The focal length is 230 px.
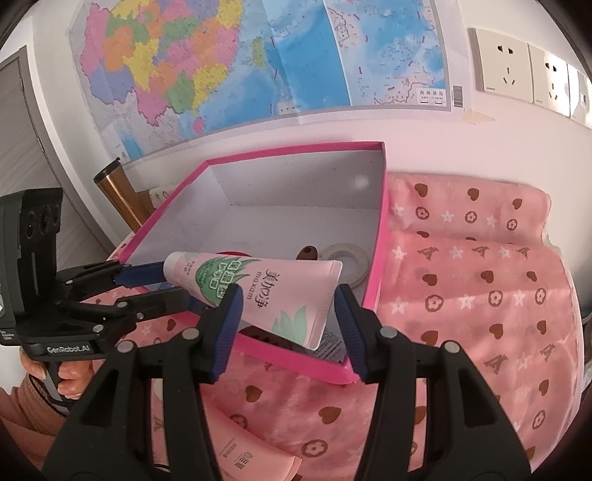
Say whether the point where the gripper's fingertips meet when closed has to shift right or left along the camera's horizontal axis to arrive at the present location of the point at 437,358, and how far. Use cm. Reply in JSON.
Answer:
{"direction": "right", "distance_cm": 5.5}

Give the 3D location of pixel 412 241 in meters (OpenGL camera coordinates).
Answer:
(0.162, -0.012, -0.263)

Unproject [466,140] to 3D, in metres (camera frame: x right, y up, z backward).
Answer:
(0.232, 0.119, -0.207)

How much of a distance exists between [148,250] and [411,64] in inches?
16.44

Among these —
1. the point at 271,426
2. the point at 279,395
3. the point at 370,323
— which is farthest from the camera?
the point at 279,395

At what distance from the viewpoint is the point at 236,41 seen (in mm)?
232

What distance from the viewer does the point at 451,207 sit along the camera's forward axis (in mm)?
250

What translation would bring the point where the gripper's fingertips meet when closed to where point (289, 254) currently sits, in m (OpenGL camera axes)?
(0.002, 0.007, -0.170)

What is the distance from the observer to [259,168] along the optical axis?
340mm

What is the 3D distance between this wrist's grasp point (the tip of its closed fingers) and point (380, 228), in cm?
7.7

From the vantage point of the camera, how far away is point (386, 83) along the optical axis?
211mm

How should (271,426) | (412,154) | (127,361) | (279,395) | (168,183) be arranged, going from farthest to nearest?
(168,183)
(412,154)
(279,395)
(271,426)
(127,361)

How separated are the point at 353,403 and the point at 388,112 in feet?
1.049

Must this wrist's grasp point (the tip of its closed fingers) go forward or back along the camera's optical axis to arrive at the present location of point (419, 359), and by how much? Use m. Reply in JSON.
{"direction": "back", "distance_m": 0.066}

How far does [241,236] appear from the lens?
35.8 cm

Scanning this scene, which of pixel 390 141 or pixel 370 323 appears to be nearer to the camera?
pixel 370 323

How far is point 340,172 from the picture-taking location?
0.957ft

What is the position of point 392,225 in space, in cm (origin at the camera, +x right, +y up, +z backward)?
(14.4, 1.0, -28.9)

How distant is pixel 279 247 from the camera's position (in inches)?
12.39

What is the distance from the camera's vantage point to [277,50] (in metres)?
0.229

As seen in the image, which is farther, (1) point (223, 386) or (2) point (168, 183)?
(2) point (168, 183)

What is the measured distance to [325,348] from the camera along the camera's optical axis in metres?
0.201

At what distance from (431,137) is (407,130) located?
3.5cm

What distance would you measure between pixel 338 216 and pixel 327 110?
0.151 meters

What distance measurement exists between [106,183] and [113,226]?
1.023 metres

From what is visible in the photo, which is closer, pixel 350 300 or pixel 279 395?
pixel 350 300

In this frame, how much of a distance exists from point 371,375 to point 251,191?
0.356m
